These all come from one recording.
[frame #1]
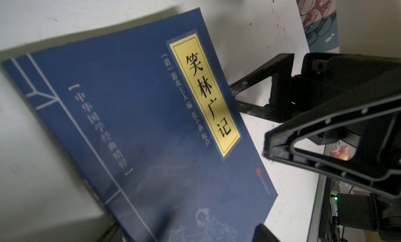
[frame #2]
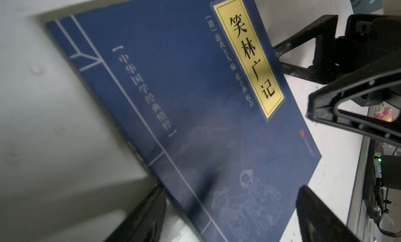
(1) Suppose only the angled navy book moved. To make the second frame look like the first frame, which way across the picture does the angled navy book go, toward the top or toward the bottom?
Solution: Toward the bottom
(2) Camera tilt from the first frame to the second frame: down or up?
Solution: Down
